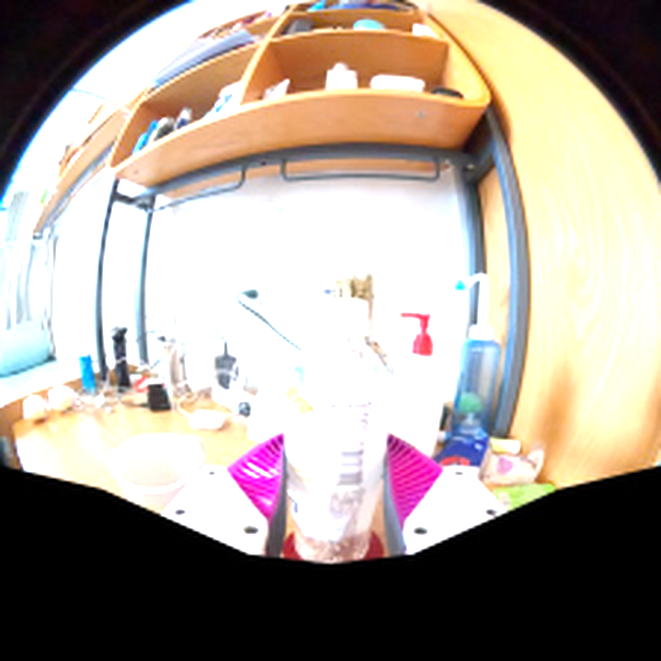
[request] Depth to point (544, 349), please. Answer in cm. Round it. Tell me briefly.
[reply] The depth of point (544, 349) is 25 cm.
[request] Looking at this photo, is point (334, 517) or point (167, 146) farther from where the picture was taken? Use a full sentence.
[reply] In terms of distance to the camera, between point (334, 517) and point (167, 146) the larger belongs to point (167, 146).
